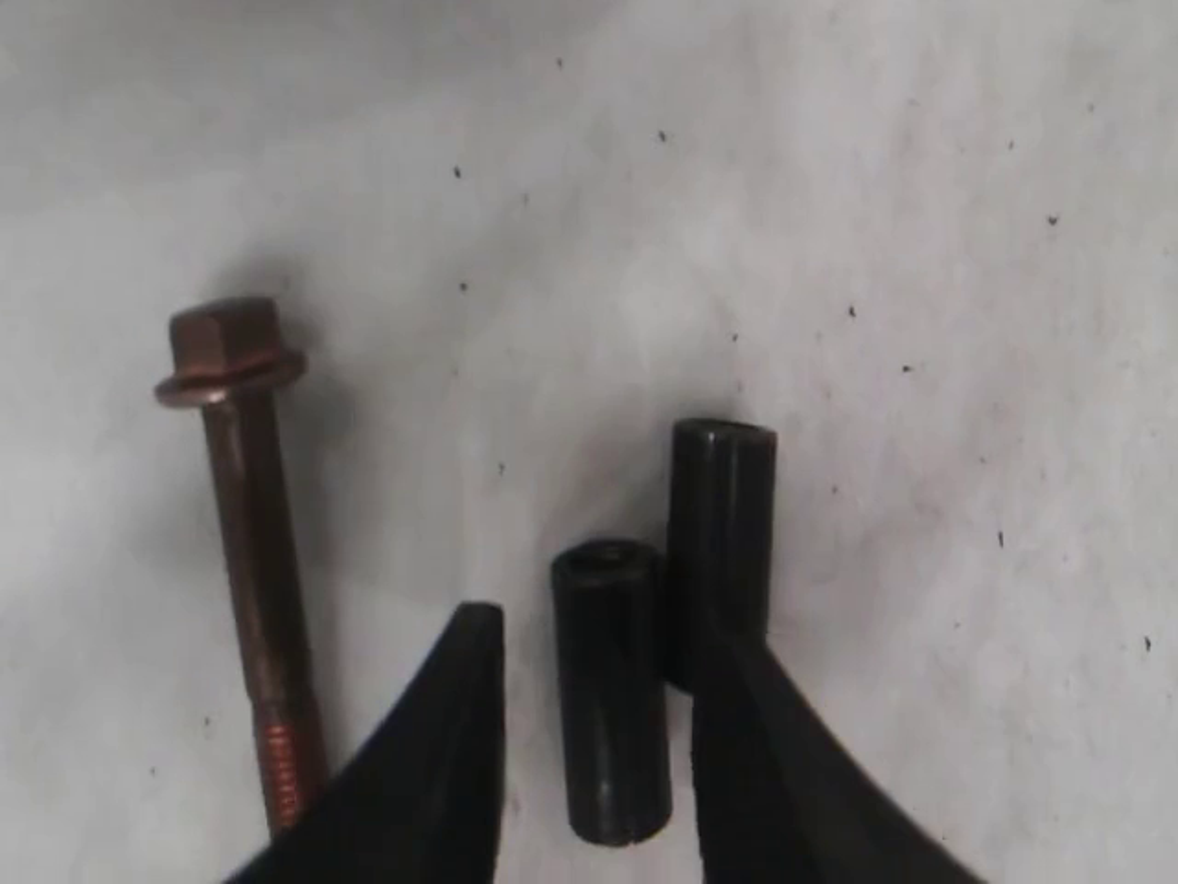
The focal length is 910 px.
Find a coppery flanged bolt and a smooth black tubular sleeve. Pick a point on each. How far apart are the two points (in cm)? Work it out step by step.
Coppery flanged bolt: pixel (230, 354), depth ≈ 11.3 cm
Smooth black tubular sleeve: pixel (608, 579), depth ≈ 13.2 cm
Gap in the image plane ≈ 5.7 cm
Depth gap = 13.2 - 11.3 = 1.9 cm
Distance = sqrt(gap in the image plane^2 + depth gap^2) = sqrt(5.7^2 + 1.9^2) = 6.0 cm
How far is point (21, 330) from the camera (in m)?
0.12
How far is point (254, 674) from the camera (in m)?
0.12
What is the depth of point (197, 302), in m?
0.12
